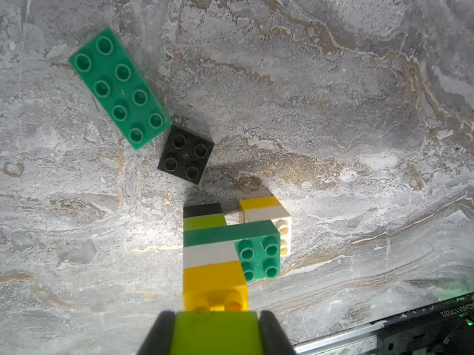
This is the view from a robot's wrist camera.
Prompt: will need to grip the green brick at (104,66), how wide is it
Give it in centimeters. Digits only.
Response: 3.2

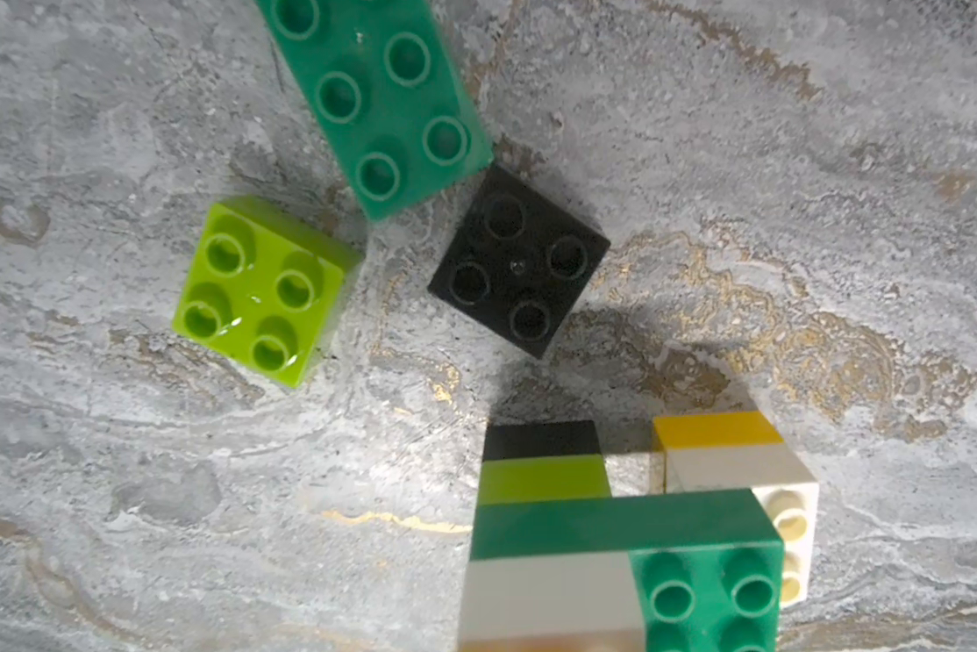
Prompt: will need to grip the black square brick at (523,254), how wide is it
Give it in centimeters. Digits only.
Response: 3.1

